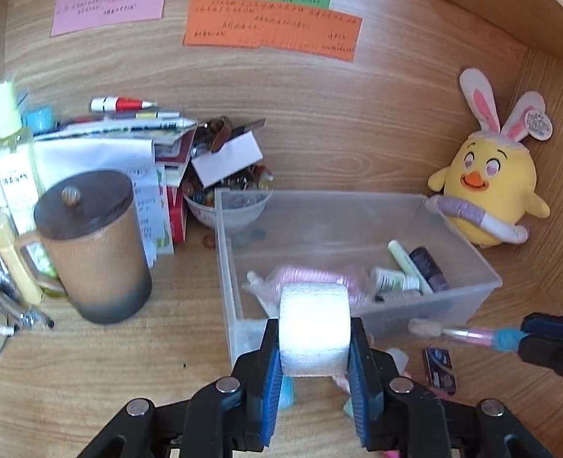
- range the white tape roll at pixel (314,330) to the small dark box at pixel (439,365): 8.1in.
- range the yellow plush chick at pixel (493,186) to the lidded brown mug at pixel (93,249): 18.1in.
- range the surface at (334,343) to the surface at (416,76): 16.0in.
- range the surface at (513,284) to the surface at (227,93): 18.8in.
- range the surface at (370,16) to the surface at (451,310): 14.1in.
